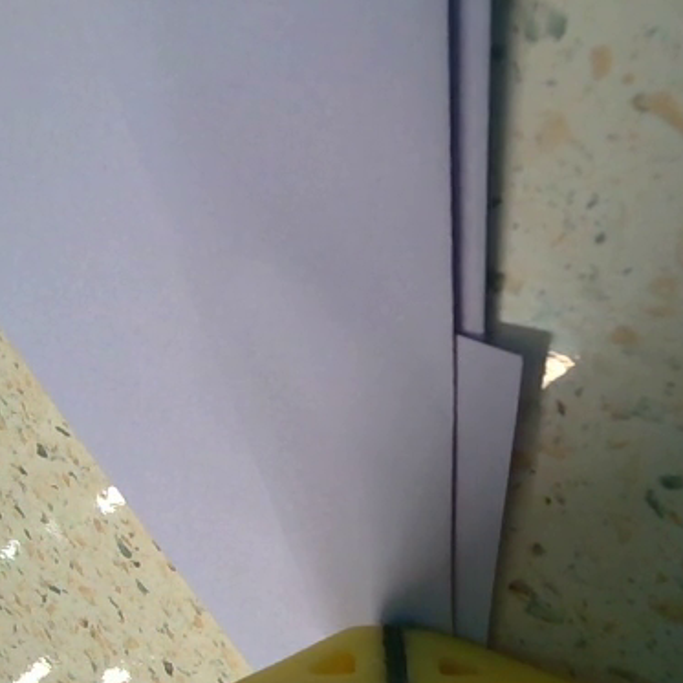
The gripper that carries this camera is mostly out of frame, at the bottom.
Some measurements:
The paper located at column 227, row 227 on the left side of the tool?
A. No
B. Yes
B

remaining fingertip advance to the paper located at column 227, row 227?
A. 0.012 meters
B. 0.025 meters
A

